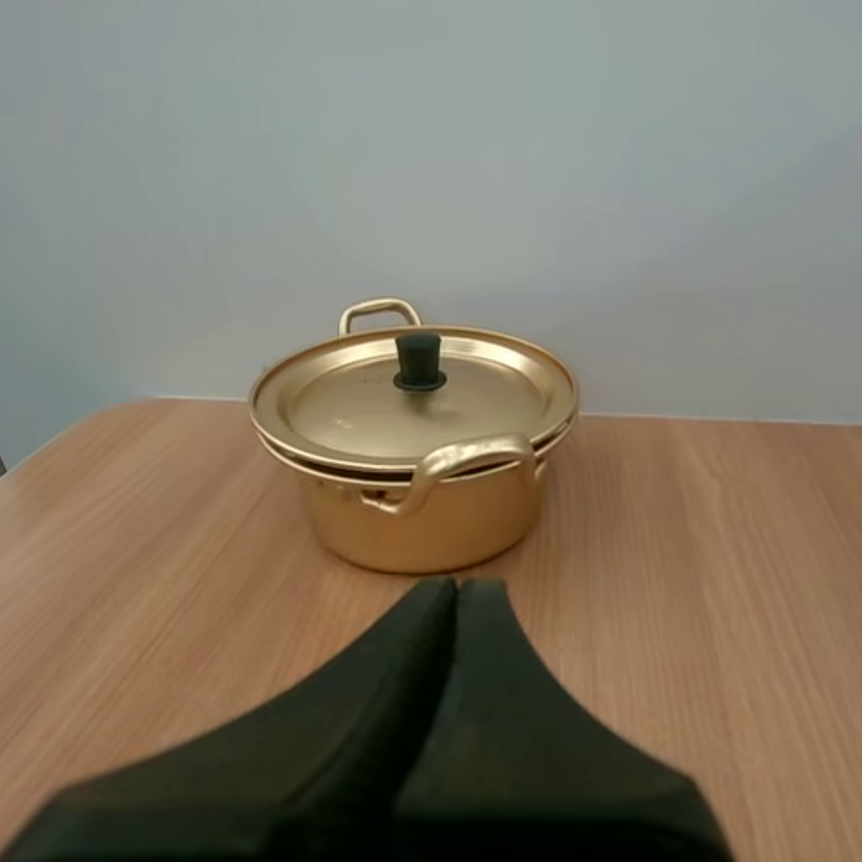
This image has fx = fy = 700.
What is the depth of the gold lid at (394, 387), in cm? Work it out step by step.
Physical span ≈ 16.3 cm
Edges: (254, 387), (575, 387)
Span in pixels = 575 - 254 = 321 px
Depth = focal length × physical span / span in pixels = 700 × 16.3 / 321 = 35.5 cm
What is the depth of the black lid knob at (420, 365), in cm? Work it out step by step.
Physical span ≈ 3.0 cm
Edges: (420, 333), (420, 390)
Span in pixels = 390 - 333 = 57 px
Depth = focal length × physical span / span in pixels = 700 × 3.0 / 57 = 36.8 cm
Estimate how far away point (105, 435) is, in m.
0.476
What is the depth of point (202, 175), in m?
0.439
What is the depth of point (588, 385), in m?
0.500
